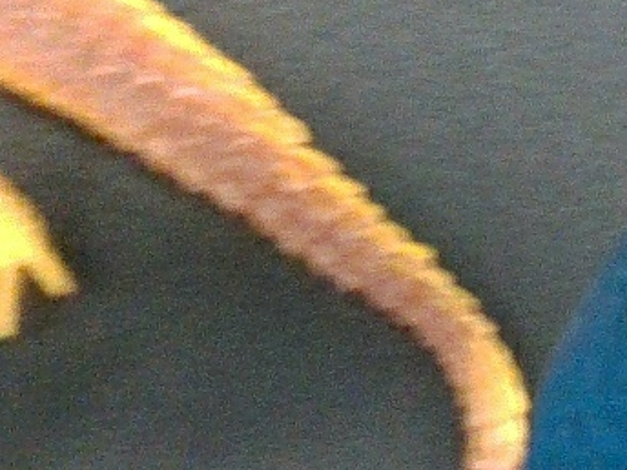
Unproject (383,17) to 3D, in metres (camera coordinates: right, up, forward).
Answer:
(0.012, 0.036, 0.182)

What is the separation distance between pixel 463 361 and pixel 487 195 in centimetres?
2.8

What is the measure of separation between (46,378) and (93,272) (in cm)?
1.9

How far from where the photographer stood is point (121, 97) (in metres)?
0.168

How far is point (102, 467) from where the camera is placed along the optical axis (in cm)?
18.9

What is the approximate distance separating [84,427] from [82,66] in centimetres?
6.1

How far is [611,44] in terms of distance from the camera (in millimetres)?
179

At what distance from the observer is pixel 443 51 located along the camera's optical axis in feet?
0.595

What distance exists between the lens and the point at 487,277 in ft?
0.597

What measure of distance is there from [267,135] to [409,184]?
0.090 feet

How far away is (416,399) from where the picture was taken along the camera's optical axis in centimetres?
18.4

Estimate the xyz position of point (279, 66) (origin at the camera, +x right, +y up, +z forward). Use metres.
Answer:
(-0.006, 0.028, 0.184)

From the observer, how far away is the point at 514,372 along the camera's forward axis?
182mm

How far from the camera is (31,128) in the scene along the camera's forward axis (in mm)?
187

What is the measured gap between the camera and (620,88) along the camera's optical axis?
0.179 metres

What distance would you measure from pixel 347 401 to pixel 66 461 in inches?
1.86

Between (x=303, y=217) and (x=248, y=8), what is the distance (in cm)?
3.8

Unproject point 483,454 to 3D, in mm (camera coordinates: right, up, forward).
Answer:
(28, -36, 181)
